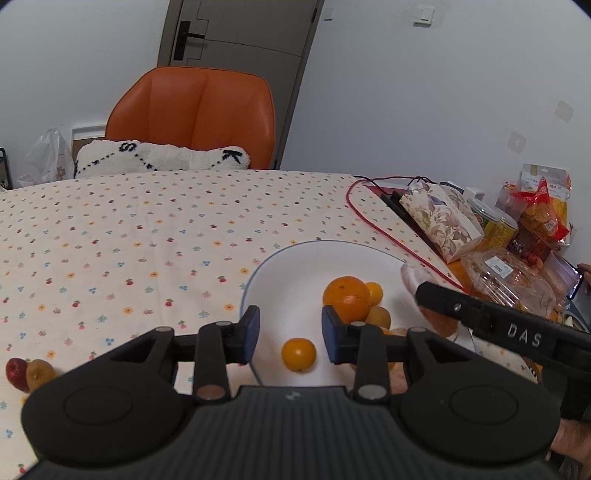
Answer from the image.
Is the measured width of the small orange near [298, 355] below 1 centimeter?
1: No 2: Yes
1
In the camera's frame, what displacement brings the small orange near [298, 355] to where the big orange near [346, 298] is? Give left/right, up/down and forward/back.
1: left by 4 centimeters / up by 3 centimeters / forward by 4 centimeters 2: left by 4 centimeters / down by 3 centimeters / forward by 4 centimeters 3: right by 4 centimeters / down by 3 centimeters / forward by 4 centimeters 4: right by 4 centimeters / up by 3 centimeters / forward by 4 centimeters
4
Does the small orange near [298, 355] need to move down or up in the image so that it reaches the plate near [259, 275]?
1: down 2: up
2
